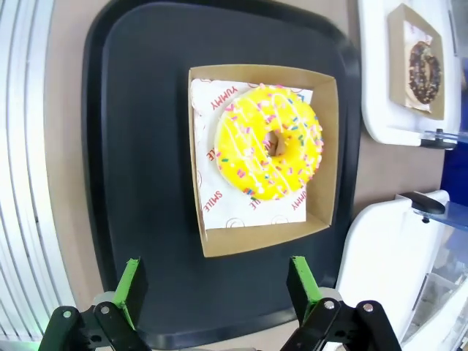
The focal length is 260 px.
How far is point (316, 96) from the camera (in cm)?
24.2
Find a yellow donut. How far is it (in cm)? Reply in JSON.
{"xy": [268, 109], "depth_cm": 20.8}
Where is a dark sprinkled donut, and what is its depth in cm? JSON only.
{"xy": [425, 84], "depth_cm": 29.0}
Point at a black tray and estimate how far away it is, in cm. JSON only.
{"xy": [143, 44], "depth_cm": 19.1}
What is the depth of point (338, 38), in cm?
24.8
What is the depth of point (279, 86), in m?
0.219
